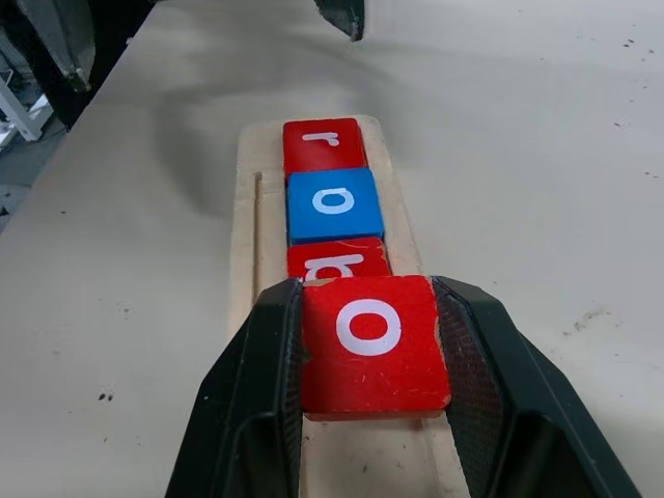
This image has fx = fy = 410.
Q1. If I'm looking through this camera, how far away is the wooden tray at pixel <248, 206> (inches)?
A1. About 5.7 in from the camera.

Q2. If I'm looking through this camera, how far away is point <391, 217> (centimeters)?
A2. Somewhere near 13.9 cm.

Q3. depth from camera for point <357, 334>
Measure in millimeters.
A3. I'd say 89 mm.

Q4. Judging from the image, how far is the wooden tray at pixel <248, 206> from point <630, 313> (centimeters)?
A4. Approximately 12.8 cm.

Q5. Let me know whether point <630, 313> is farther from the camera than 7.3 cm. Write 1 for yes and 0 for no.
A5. 1

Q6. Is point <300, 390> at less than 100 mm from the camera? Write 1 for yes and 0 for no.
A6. 1

